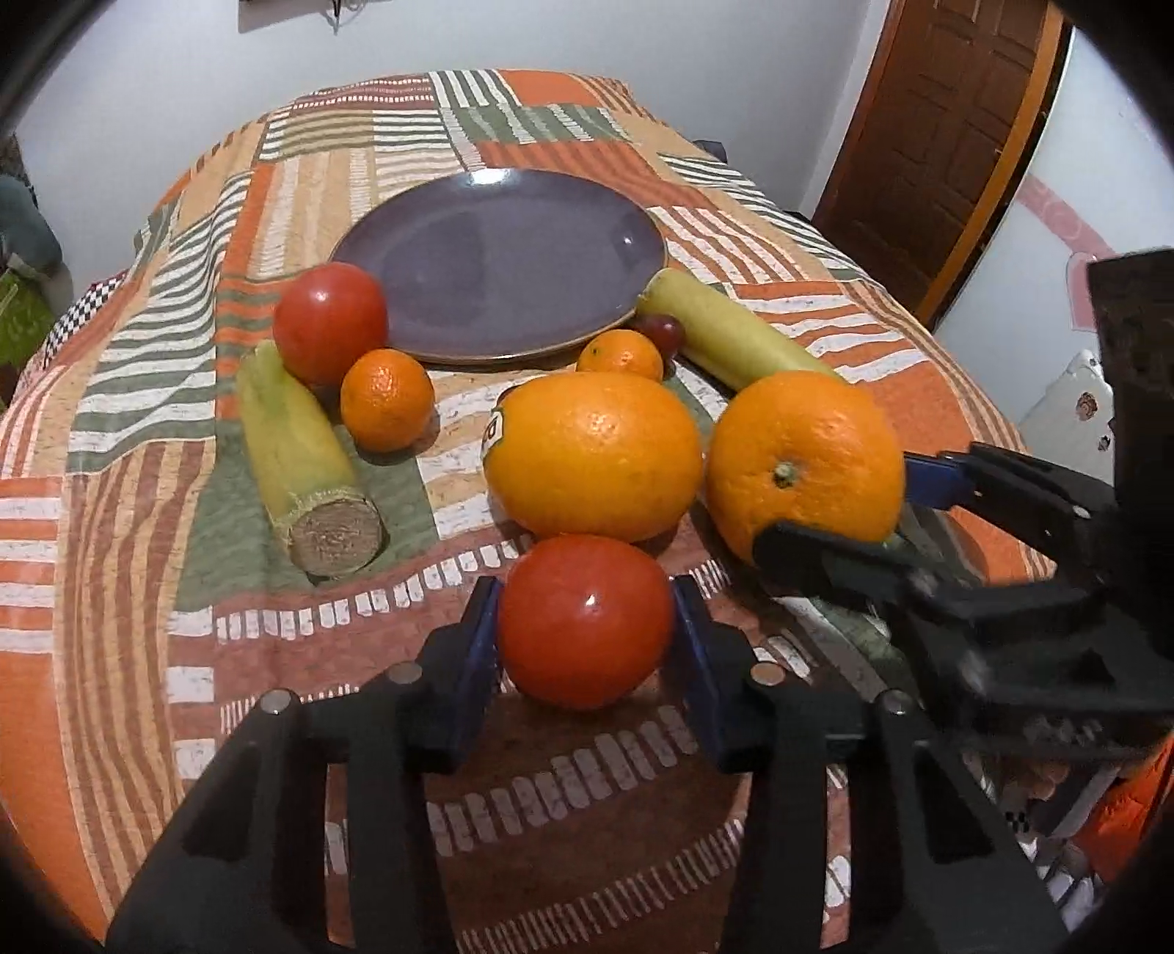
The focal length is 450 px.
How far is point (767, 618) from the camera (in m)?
0.128
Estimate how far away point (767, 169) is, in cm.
155.3
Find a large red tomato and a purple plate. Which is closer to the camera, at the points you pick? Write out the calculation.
Large red tomato: pixel (585, 610), depth ≈ 9.2 cm
Purple plate: pixel (486, 263), depth ≈ 23.1 cm
Compare the depths: 9.2 < 23.1
Closer: large red tomato
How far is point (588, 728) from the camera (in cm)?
10.7
